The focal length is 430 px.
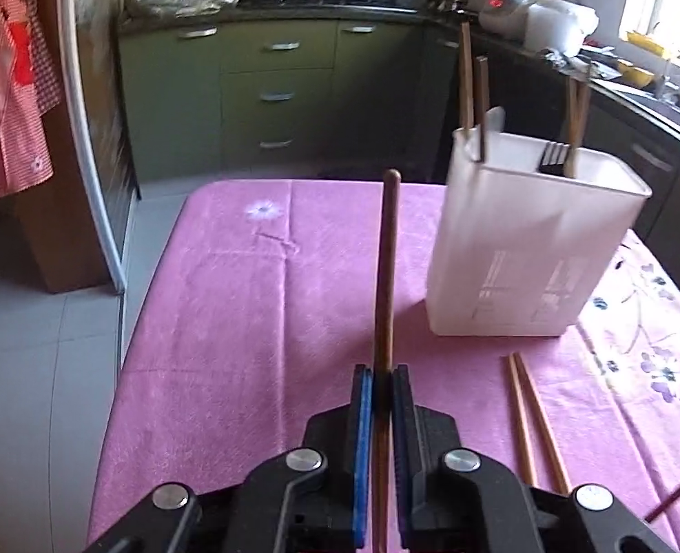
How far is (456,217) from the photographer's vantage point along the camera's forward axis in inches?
10.72

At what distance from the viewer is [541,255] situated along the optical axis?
27.8 cm

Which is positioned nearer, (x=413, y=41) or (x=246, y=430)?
(x=246, y=430)

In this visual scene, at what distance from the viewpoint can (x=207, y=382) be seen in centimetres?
29.6

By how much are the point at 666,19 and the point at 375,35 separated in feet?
4.08

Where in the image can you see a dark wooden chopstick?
(384,263)

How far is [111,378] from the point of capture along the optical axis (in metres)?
1.08

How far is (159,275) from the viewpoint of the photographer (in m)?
0.38

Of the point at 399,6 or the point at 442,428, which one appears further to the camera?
the point at 399,6

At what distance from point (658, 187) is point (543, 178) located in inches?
32.76

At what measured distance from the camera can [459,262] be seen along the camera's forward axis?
28.6 centimetres

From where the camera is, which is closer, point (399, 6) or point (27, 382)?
point (27, 382)

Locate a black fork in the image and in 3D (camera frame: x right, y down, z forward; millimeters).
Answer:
(556, 161), at (162, -88, 283)

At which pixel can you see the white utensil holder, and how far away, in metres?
(528, 250), 0.275 metres

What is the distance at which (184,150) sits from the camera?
169.1cm

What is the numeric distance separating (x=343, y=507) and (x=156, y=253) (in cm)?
159.6

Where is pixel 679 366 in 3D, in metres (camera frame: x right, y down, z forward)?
(0.339, 0.093, 0.319)

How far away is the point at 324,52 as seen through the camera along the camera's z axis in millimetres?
1575

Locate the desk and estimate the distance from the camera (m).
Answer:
[218,345], 0.321 m

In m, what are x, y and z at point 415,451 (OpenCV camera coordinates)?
(0.015, 0.036, 0.082)

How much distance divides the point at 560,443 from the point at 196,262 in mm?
354
